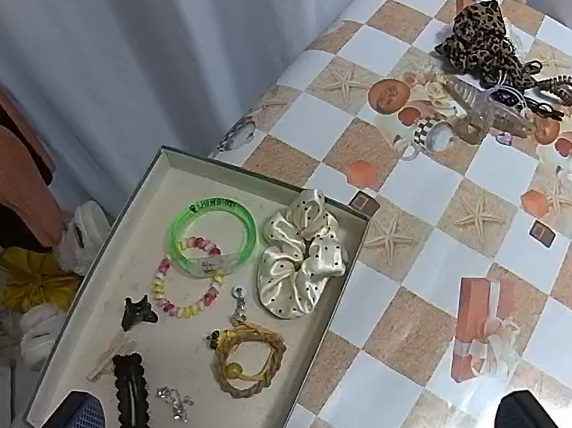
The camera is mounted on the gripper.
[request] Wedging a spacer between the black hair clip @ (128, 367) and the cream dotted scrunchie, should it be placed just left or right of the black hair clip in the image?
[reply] Right
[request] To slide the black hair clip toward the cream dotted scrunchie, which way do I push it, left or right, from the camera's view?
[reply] Right
